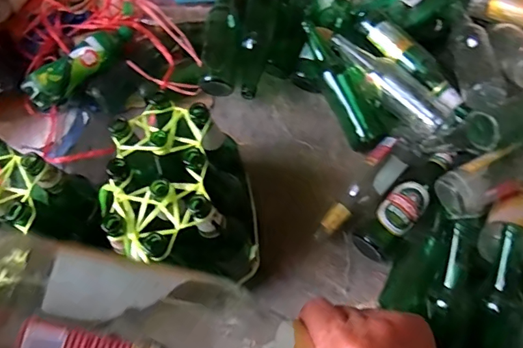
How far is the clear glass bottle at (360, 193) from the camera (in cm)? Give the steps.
Edges: (407, 140), (317, 238)
True size ≈ 23.1 cm
Size in the image = √((407 − 317)² + (238 − 140)²) = 133 px
Focal length ≈ 470 px
Depth = focal length × true size ÷ size in the image = 470 × 23.1 ÷ 133 = 81.6 cm
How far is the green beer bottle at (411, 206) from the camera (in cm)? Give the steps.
Edges: (449, 151), (364, 255)
True size ≈ 22.3 cm
Size in the image = √((449 − 364)² + (255 − 151)²) = 134 px
Depth = focal length × true size ÷ size in the image = 470 × 22.3 ÷ 134 = 78.2 cm
